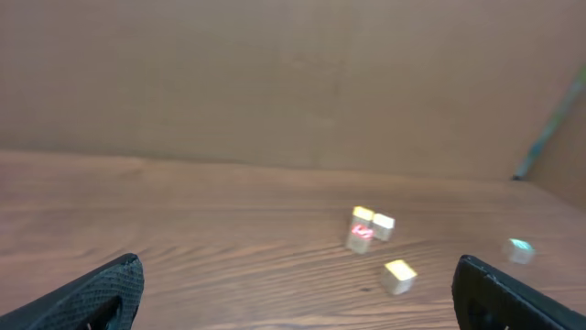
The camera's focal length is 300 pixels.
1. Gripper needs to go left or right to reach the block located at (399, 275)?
Right.
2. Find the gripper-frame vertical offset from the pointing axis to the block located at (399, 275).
23.0cm down.
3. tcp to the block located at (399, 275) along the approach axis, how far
21.8cm.
